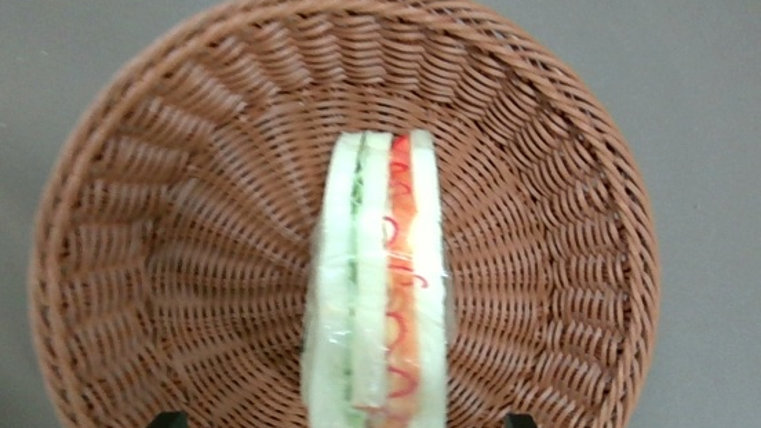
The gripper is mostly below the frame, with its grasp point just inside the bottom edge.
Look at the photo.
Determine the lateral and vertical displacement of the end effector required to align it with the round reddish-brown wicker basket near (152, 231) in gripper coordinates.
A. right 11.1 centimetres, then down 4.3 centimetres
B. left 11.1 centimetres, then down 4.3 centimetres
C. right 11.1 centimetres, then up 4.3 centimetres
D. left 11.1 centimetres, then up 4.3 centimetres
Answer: D
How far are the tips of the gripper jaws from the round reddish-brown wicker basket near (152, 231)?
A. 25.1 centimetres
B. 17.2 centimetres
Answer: B
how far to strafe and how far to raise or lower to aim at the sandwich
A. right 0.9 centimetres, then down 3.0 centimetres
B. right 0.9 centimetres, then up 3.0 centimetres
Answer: B
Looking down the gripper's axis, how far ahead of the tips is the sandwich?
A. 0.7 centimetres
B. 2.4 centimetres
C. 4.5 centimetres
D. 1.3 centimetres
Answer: C
